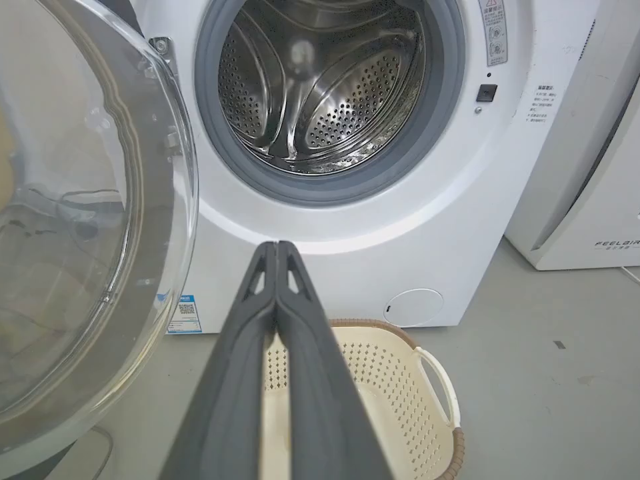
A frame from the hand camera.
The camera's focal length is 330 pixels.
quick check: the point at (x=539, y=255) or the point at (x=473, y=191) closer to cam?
The point at (x=473, y=191)

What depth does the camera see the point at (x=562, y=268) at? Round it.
90 cm

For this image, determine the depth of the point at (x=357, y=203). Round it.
52 cm

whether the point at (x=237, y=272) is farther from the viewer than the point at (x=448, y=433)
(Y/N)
Y

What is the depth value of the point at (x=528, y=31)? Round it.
39 cm

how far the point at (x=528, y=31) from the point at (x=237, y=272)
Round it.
52 cm

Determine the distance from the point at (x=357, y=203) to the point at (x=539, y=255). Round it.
63 cm

